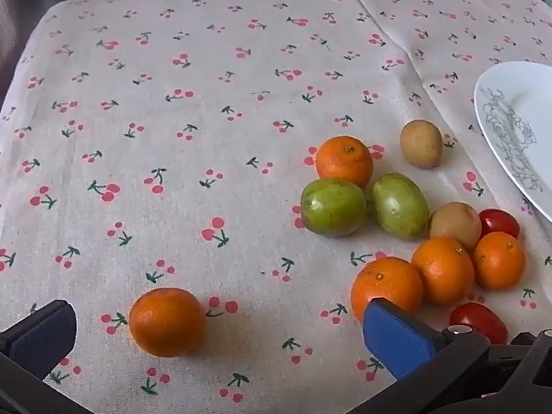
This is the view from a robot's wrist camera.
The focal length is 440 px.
Sweeping the orange fruit at (x=165, y=320) closer to the brown round fruit at (x=458, y=221): fingers go on which side of the orange fruit at (x=165, y=320), right or left, in the camera view? -> left
If the items were listed from top to bottom as they appear in the image, would the brown round fruit at (x=458, y=221) come after the red tomato at (x=478, y=315)? -> no
A card covers exactly one half of the image, left or right. Which half must it be if the brown round fruit at (x=458, y=221) is hidden? -> right
Turn the image upside down: which of the brown round fruit at (x=458, y=221) or the red tomato at (x=478, y=315) would now appear lower? -> the brown round fruit
Suppose the red tomato at (x=478, y=315) is pushed on its left side, camera view. Does it slide toward the orange fruit at (x=165, y=320)? -> no
